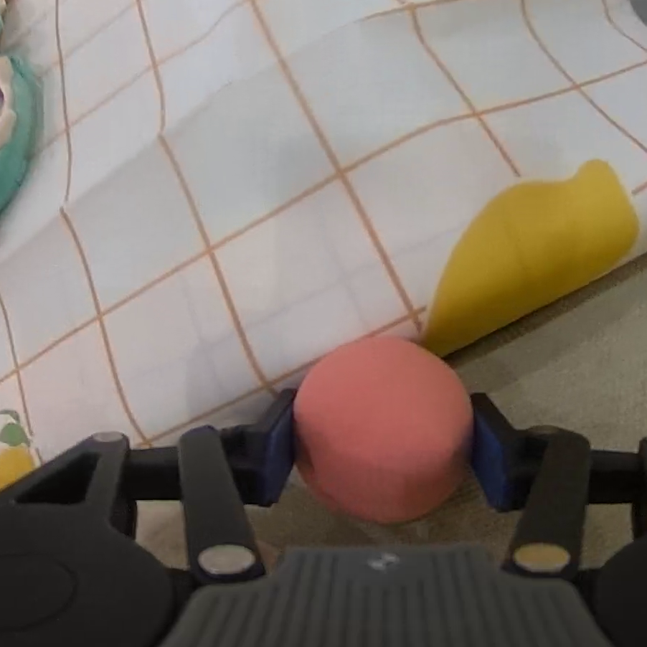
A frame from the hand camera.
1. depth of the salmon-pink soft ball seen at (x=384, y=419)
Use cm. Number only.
11.1
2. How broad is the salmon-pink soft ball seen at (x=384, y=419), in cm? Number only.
3.9
